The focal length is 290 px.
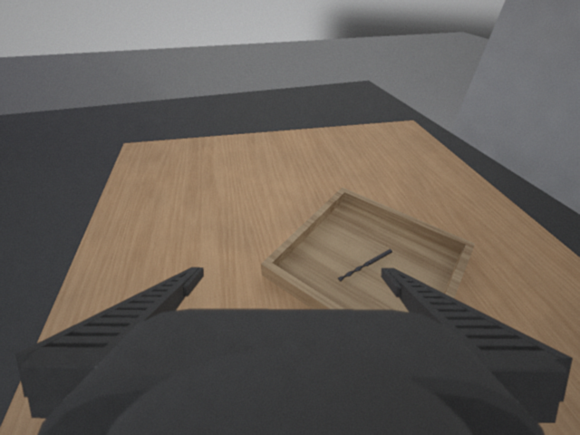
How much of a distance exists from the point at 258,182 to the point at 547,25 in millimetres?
604

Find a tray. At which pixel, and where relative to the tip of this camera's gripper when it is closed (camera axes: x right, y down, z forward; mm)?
(354, 244), offset (53, -6, 90)

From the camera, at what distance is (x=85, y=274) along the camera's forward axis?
0.220 metres

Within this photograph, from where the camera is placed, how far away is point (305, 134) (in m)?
0.395

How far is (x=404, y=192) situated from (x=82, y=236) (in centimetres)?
30.6

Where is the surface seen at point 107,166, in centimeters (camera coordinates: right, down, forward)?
(-20.9, -5.9, 33.2)

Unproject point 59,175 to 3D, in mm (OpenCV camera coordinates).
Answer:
(-253, -46, 318)

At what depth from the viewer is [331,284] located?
213 mm

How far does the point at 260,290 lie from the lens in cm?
21.2

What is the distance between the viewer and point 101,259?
23.1cm

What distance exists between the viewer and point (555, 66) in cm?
50.9

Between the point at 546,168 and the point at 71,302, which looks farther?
the point at 546,168

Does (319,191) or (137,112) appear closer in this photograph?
(319,191)

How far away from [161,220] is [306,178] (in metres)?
0.152

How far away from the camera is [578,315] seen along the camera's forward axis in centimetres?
20.1

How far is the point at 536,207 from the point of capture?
289 millimetres

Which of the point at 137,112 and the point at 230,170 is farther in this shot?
the point at 137,112

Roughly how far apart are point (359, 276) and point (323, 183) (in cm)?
12.5
